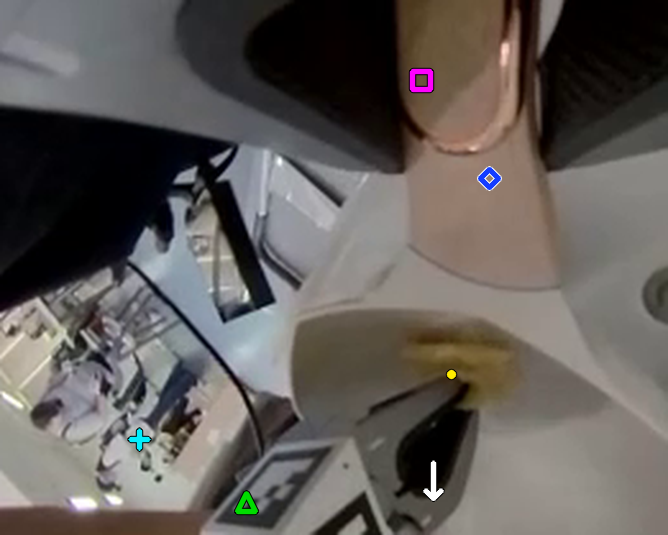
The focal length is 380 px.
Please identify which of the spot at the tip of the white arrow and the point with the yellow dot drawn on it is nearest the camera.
spot at the tip of the white arrow
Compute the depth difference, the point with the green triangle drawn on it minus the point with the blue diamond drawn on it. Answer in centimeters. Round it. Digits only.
10
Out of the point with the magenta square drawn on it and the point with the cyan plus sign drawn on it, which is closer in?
point with the magenta square drawn on it
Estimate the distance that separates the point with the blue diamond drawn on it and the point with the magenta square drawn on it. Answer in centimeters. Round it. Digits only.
2
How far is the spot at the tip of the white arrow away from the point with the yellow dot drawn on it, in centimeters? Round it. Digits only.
9
